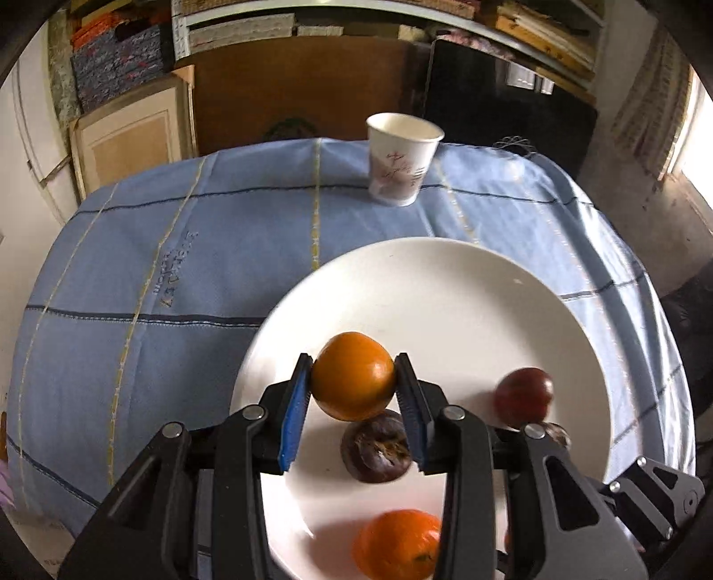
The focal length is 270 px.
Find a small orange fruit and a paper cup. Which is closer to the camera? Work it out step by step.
Small orange fruit: at (352, 381), depth ≈ 10.0 cm
Paper cup: at (402, 142), depth ≈ 21.0 cm
Compare the depths: 10.0 < 21.0
Answer: small orange fruit
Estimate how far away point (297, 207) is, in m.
0.263
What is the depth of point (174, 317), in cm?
18.1
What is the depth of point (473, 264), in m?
0.197
